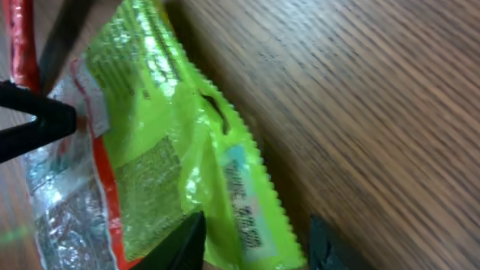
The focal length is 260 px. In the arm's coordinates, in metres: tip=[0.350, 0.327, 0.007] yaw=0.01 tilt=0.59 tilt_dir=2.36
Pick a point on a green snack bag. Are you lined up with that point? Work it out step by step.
Green snack bag: at (178, 159)
Spot straight below the gripper: (255, 225)
Error right in the image ≈ -0.035 m
Error up in the image ≈ 0.022 m
Image right, in the arm's axes = (cos(yaw), sin(yaw)) = (cos(0.01), sin(0.01)) = (1.000, 0.010)
Image up, in the arm's axes = (-sin(yaw), cos(yaw)) = (-0.010, 1.000)
Move = error right * image right + error up * image up = -0.035 * (1.000, 0.010) + 0.022 * (-0.010, 1.000) = (-0.035, 0.022) m
Goal = tip + move = (0.350, 0.327) + (-0.035, 0.022) = (0.315, 0.349) m
Length of the move = sqrt((-0.035)^2 + 0.022^2) = 0.041 m
Lined up (within 0.02 m)? 0.041 >= 0.02, so no
